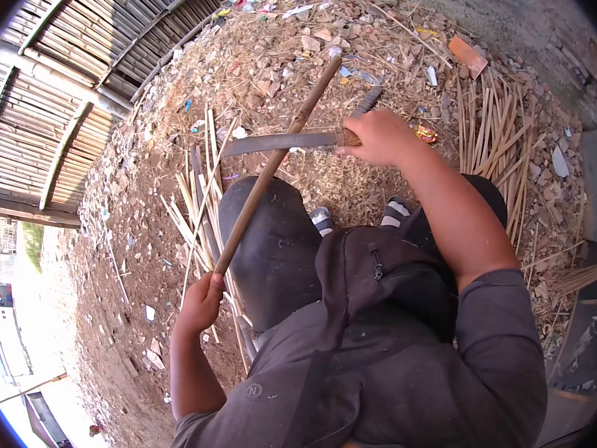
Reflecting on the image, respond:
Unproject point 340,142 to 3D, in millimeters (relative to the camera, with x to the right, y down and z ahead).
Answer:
(74, -141, 379)

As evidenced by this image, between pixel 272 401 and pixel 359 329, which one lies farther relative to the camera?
pixel 359 329

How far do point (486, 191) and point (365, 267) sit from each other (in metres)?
0.256

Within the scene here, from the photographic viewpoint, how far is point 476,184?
0.283m

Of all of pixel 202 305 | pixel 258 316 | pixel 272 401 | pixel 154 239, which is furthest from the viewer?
pixel 154 239

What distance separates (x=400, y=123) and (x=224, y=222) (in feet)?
1.172

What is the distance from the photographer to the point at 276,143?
399 mm

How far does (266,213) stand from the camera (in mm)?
404

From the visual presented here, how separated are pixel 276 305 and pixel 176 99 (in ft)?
4.084

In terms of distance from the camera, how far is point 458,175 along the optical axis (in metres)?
0.264

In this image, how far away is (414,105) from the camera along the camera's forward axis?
746mm

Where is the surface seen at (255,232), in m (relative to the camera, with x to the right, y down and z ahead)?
(-0.077, 0.016, 0.402)

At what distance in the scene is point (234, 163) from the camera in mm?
895

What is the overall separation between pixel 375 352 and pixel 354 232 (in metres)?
0.182

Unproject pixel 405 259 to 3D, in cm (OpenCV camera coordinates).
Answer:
(13.4, 4.5, 26.4)

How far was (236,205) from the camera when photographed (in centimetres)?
41.3

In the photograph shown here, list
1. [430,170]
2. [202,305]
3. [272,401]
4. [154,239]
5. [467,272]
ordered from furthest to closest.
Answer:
[154,239] → [202,305] → [430,170] → [467,272] → [272,401]

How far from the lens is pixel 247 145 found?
0.408 metres

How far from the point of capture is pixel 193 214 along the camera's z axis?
882 millimetres

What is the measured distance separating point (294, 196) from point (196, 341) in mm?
329

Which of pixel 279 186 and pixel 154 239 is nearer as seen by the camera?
pixel 279 186

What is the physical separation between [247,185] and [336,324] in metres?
0.297
